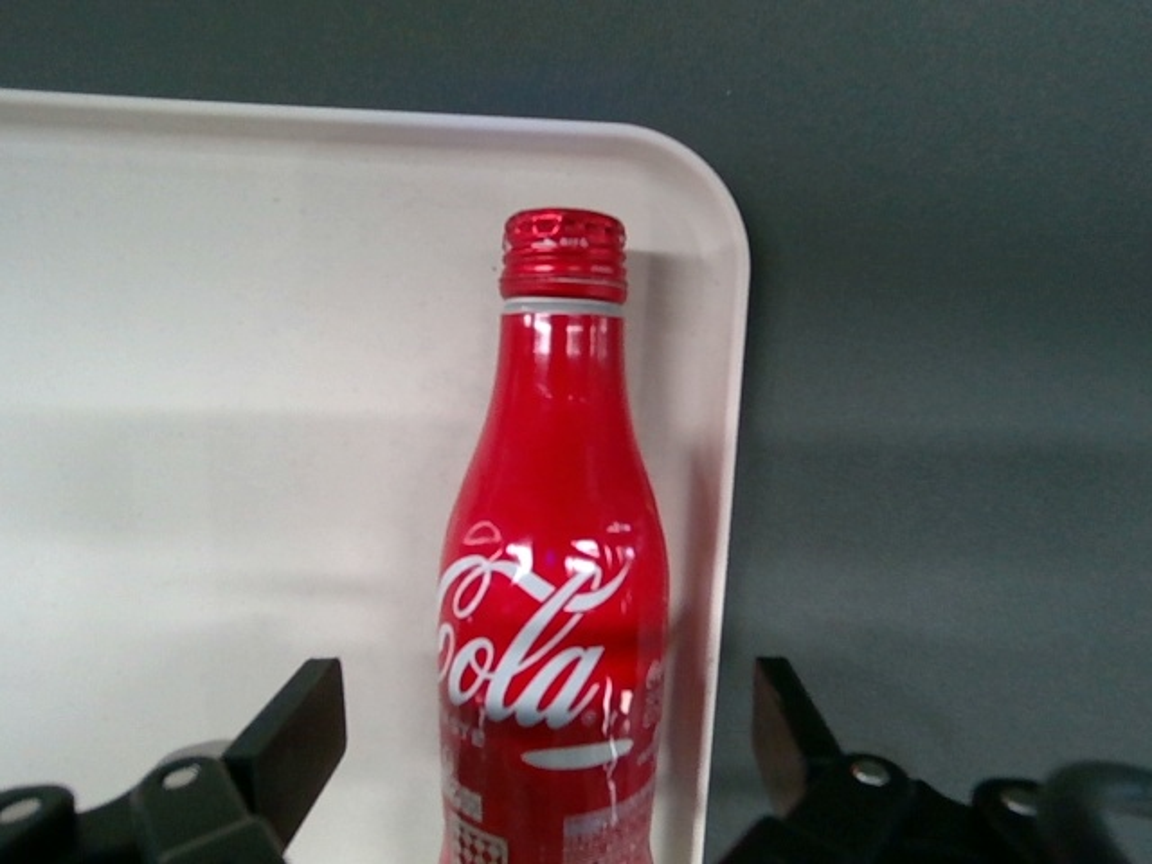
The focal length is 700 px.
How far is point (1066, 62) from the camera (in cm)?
18.0
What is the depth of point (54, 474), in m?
0.188
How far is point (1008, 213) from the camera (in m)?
0.182
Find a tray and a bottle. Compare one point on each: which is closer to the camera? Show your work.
Tray: pixel (249, 305), depth ≈ 18.5 cm
Bottle: pixel (553, 566), depth ≈ 14.2 cm
Compare the depths: 14.2 < 18.5
Closer to the camera: bottle
